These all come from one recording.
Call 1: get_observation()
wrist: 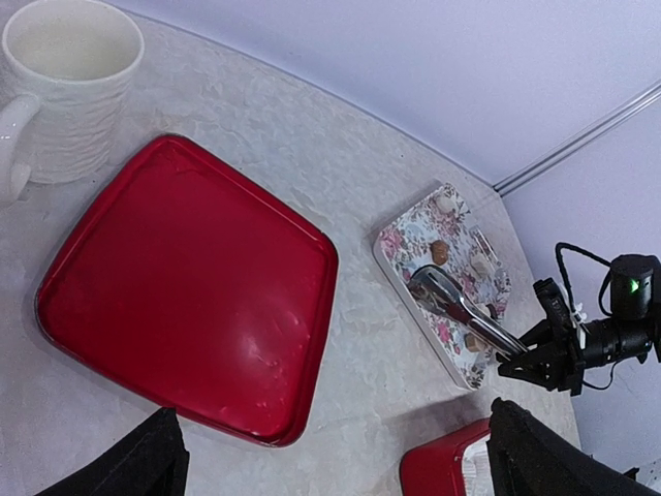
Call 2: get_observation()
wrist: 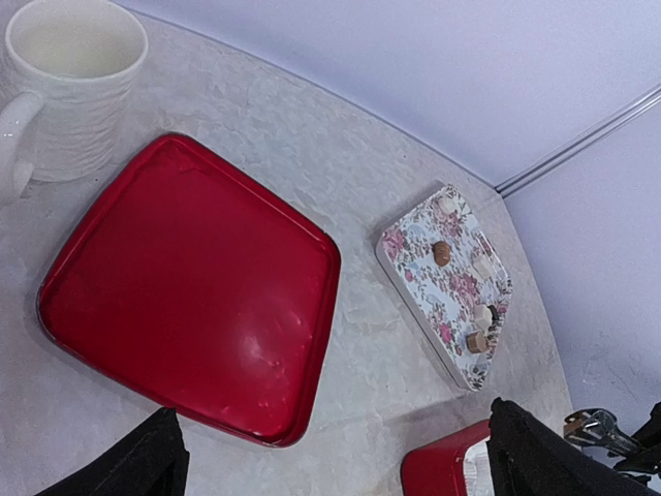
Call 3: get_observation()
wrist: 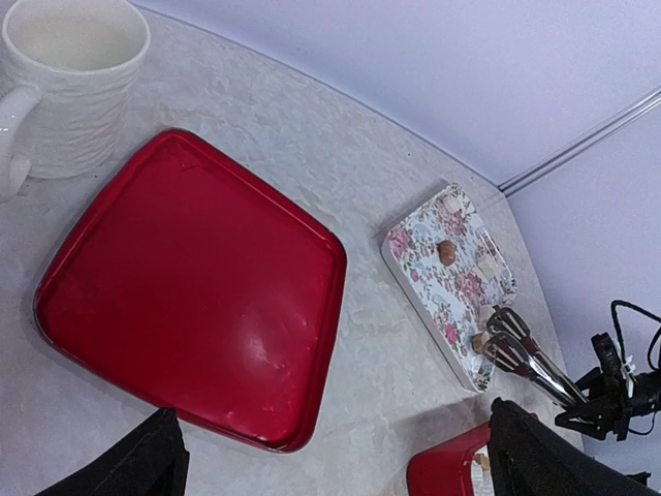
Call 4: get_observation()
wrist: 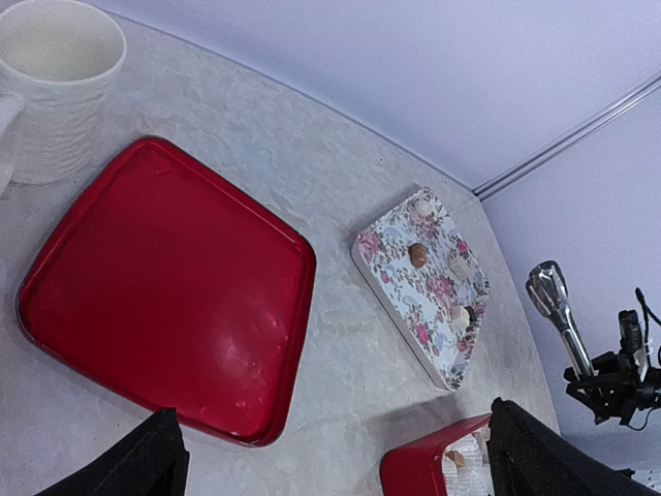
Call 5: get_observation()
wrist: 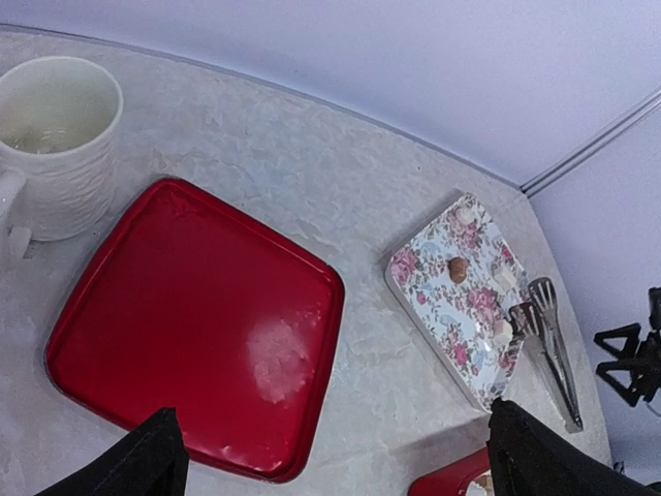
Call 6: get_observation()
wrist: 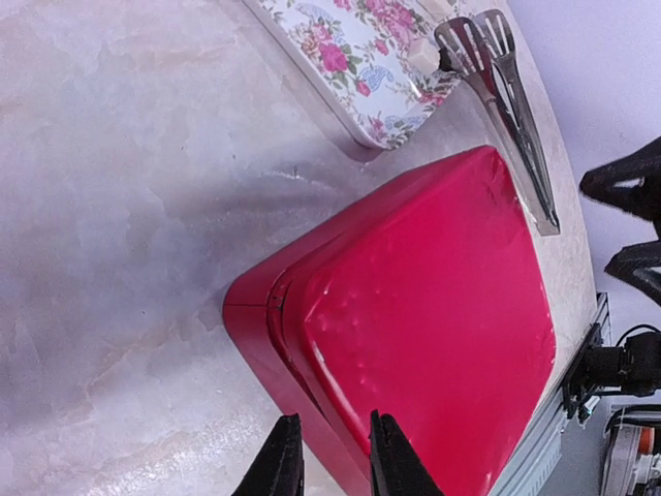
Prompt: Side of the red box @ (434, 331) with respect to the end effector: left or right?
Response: Relative to the end effector, the red box @ (434, 331) falls on the right.

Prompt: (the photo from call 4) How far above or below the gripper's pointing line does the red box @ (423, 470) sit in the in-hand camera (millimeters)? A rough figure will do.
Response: The gripper's vertical error to the red box @ (423, 470), expressed in its own frame, is 176 mm down.

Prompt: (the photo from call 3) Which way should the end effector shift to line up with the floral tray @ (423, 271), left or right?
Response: Measured against the claw, the floral tray @ (423, 271) lies right.

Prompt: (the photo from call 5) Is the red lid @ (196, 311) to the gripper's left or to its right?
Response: The red lid @ (196, 311) lies to the gripper's left.

